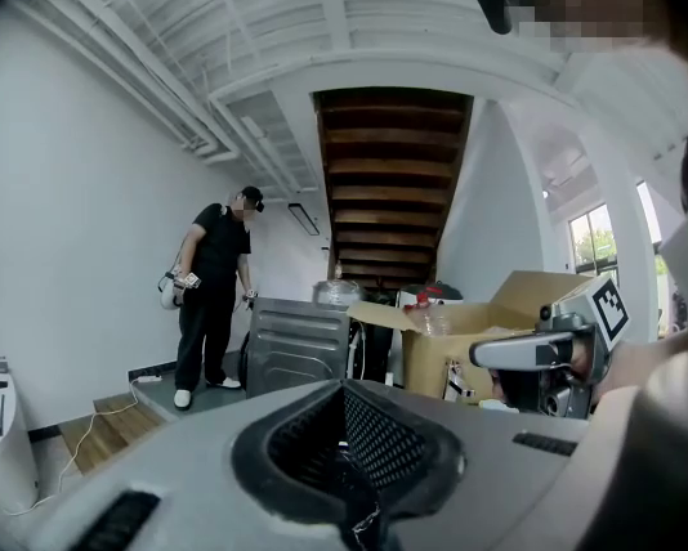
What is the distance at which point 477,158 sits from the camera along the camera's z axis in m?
1.420

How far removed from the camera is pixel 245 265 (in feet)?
5.326

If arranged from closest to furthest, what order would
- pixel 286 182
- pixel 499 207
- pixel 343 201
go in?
pixel 499 207, pixel 343 201, pixel 286 182

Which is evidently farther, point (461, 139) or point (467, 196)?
point (467, 196)

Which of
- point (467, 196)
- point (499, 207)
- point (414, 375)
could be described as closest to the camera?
point (414, 375)

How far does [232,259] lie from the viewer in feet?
4.575

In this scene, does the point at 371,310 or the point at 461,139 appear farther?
the point at 461,139

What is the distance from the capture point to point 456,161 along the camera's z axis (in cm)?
150.3

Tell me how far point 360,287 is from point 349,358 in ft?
3.510

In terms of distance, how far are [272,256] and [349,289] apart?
224.9 cm

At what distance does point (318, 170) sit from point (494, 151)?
176.5 cm

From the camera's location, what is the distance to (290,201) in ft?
9.362

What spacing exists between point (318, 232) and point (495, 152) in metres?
3.304

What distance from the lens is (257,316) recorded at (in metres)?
0.904

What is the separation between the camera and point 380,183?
191.4cm

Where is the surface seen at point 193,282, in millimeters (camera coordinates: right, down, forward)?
(-958, 36, 1052)

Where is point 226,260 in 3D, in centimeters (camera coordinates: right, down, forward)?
(-89.0, -12.0, 133.2)

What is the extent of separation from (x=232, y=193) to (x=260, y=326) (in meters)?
2.224

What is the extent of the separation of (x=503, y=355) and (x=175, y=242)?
231.1 cm

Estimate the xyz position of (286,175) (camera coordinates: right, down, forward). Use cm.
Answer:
(-69.9, -124.1, 220.9)

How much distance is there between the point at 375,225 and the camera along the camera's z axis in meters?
2.327

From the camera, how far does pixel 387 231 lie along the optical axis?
7.713ft

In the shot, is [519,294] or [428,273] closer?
[519,294]
